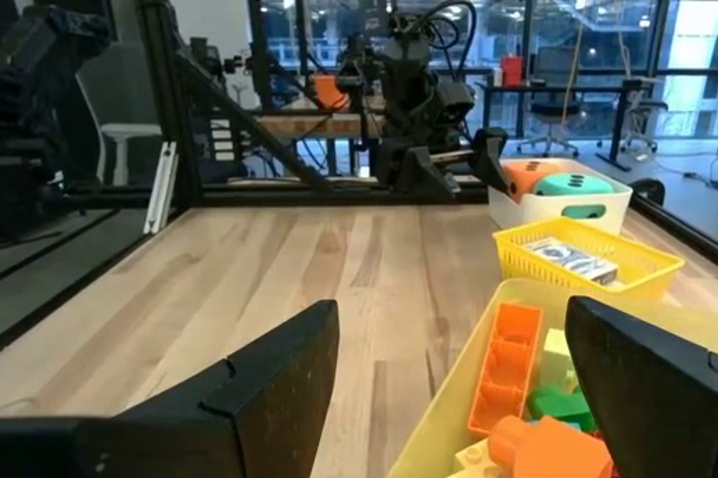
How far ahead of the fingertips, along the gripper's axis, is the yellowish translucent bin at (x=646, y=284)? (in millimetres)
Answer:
260mm
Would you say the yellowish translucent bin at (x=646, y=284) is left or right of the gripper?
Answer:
right
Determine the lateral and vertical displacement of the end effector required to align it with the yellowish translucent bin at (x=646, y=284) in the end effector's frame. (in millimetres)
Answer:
right 185mm, down 111mm
